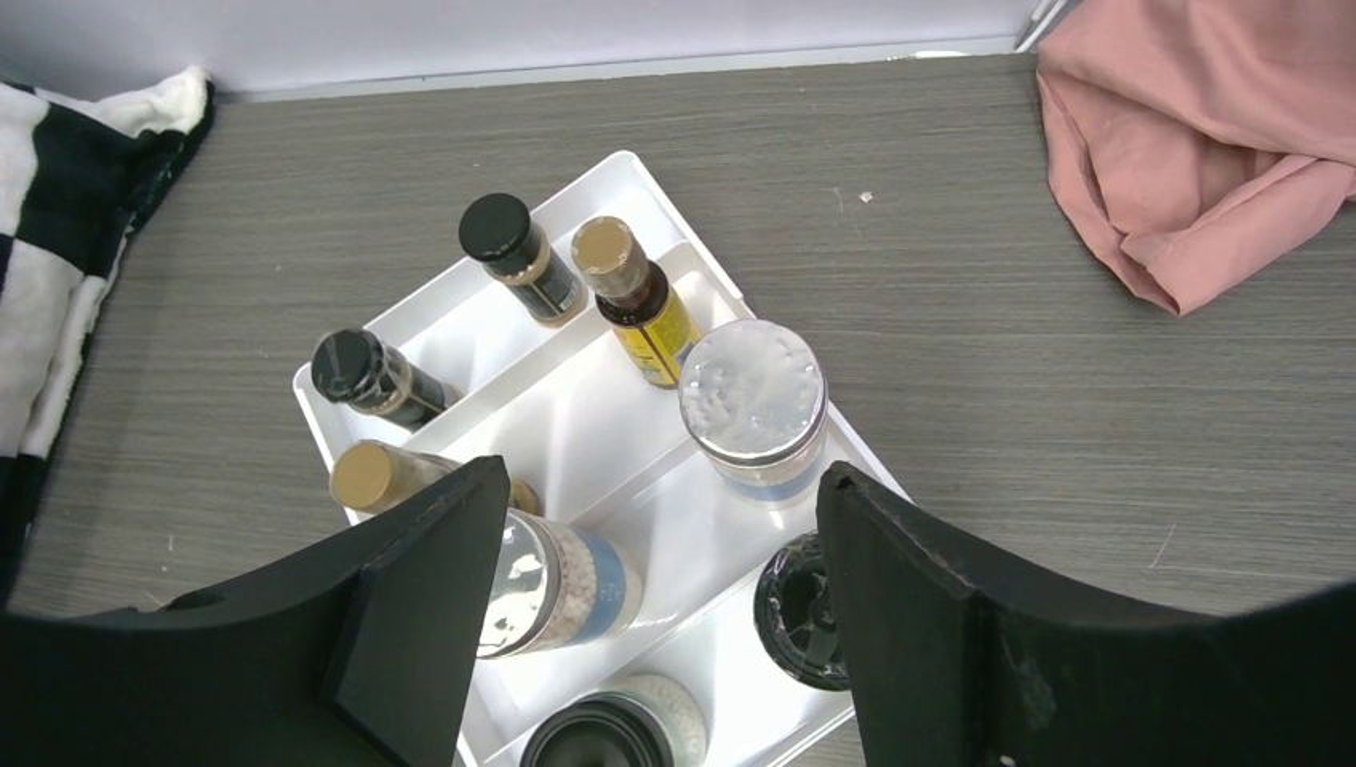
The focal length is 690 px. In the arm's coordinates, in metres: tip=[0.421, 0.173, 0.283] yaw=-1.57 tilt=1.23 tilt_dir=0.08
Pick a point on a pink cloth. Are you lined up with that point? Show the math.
Pink cloth: pixel (1198, 88)
Going straight down, the gripper lands at: (760, 579)
Error right in the image ≈ 0.246 m
Error up in the image ≈ 0.239 m
Image right, in the arm's axes = (cos(yaw), sin(yaw)) = (cos(-1.57), sin(-1.57)) = (0.001, -1.000)
Image up, in the arm's axes = (-sin(yaw), cos(yaw)) = (1.000, 0.001)
Move = error right × image right + error up × image up = 0.246 × (0.001, -1.000) + 0.239 × (1.000, 0.001) = (0.239, -0.246) m
Target = tip + move = (0.421, 0.173) + (0.239, -0.246) = (0.660, -0.073) m
Length of the move = √(0.239² + (-0.246)²) = 0.343 m
Lined up (within 0.02 m)? 0.343 ≥ 0.02, so no
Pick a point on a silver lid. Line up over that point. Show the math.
Silver lid: pixel (750, 384)
Going straight down, the gripper lands at: (760, 579)
Error right in the image ≈ 0.012 m
Error up in the image ≈ 0.059 m
Image right, in the arm's axes = (cos(yaw), sin(yaw)) = (cos(-1.57), sin(-1.57)) = (0.001, -1.000)
Image up, in the arm's axes = (-sin(yaw), cos(yaw)) = (1.000, 0.001)
Move = error right × image right + error up × image up = 0.012 × (0.001, -1.000) + 0.059 × (1.000, 0.001) = (0.059, -0.012) m
Target = tip + move = (0.421, 0.173) + (0.059, -0.012) = (0.480, 0.161) m
Length of the move = √(0.059² + (-0.012)²) = 0.060 m
Lined up before the move (within 0.02 m)? 0.060 ≥ 0.02, so no
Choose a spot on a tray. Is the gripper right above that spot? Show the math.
Tray: pixel (557, 411)
Going straight down, the gripper lands at: (760, 579)
Error right in the image ≈ -0.125 m
Error up in the image ≈ 0.106 m
Image right, in the arm's axes = (cos(yaw), sin(yaw)) = (cos(-1.57), sin(-1.57)) = (0.001, -1.000)
Image up, in the arm's axes = (-sin(yaw), cos(yaw)) = (1.000, 0.001)
Move = error right × image right + error up × image up = -0.125 × (0.001, -1.000) + 0.106 × (1.000, 0.001) = (0.106, 0.125) m
Target = tip + move = (0.421, 0.173) + (0.106, 0.125) = (0.527, 0.298) m
Length of the move = √(0.106² + 0.125²) = 0.164 m
Lined up (within 0.02 m)? 0.164 ≥ 0.02, so no
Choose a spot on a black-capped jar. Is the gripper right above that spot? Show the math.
Black-capped jar: pixel (506, 240)
Going straight down, the gripper lands at: (760, 579)
Error right in the image ≈ -0.117 m
Error up in the image ≈ 0.165 m
Image right, in the arm's axes = (cos(yaw), sin(yaw)) = (cos(-1.57), sin(-1.57)) = (0.001, -1.000)
Image up, in the arm's axes = (-sin(yaw), cos(yaw)) = (1.000, 0.001)
Move = error right × image right + error up × image up = -0.117 × (0.001, -1.000) + 0.165 × (1.000, 0.001) = (0.165, 0.117) m
Target = tip + move = (0.421, 0.173) + (0.165, 0.117) = (0.586, 0.290) m
Length of the move = √(0.165² + 0.117²) = 0.202 m
Lined up (within 0.02 m)? 0.202 ≥ 0.02, so no
